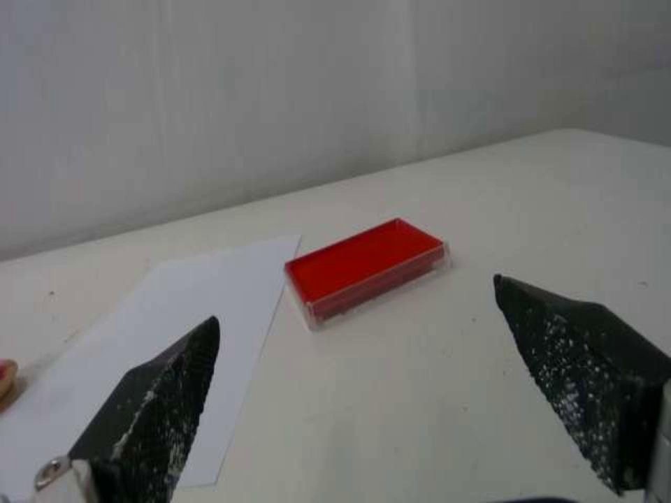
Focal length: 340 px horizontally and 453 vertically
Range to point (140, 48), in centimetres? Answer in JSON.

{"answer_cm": 57.7}

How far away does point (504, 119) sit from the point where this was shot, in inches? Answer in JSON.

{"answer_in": 25.7}

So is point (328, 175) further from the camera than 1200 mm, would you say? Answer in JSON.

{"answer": false}

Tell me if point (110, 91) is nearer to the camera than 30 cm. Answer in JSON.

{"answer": false}

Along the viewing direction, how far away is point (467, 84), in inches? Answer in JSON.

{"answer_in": 24.6}

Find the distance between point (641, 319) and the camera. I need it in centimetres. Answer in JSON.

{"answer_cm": 25.4}

